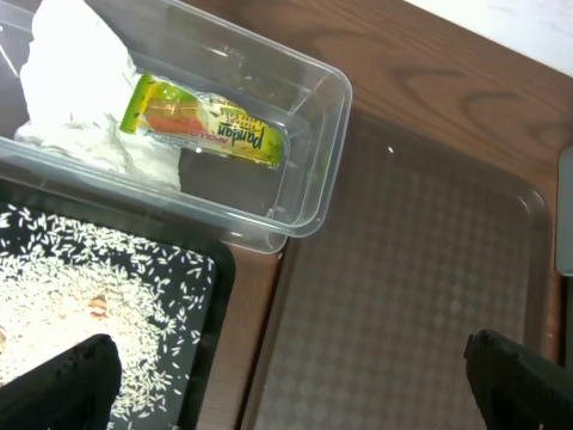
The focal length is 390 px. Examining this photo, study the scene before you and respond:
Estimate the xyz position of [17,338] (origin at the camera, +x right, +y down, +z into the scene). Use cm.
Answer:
(-20.1, 9.2, 28.9)

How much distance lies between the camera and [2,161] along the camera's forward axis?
303 mm

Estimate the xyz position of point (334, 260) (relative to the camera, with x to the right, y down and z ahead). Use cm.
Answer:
(4.6, 4.4, 37.2)

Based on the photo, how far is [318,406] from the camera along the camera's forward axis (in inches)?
13.40

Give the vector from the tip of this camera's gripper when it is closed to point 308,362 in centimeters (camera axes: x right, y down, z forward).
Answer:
(2.0, 9.8, 25.1)

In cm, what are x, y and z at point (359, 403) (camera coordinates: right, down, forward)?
(6.7, 17.2, 35.2)

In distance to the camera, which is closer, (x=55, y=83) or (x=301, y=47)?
(x=55, y=83)

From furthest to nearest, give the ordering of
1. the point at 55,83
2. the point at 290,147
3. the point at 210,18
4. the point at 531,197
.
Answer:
1. the point at 531,197
2. the point at 290,147
3. the point at 210,18
4. the point at 55,83

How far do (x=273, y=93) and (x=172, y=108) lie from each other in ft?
0.334

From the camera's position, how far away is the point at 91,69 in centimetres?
30.4

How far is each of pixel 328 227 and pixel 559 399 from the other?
0.316 meters

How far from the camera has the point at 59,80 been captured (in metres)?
0.299

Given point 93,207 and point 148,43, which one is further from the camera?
point 148,43

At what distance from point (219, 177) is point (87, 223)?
0.116m

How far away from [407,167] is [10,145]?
0.350 m

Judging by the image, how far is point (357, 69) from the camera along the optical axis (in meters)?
0.428

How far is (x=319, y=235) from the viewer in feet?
1.223

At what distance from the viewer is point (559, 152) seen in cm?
49.7

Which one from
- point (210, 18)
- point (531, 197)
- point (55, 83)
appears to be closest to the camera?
point (55, 83)

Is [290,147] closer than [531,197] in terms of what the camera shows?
Yes

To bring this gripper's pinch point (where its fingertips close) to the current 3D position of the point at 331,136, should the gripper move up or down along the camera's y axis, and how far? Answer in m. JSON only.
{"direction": "up", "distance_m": 0.092}

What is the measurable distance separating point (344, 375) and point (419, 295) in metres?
0.112

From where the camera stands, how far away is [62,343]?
0.296 meters

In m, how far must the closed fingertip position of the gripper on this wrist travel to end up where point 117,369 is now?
0.044

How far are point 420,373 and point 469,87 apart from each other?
13.37 inches

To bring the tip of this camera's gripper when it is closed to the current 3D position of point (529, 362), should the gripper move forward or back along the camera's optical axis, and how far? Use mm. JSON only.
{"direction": "back", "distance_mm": 23}

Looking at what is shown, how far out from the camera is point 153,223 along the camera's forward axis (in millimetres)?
330
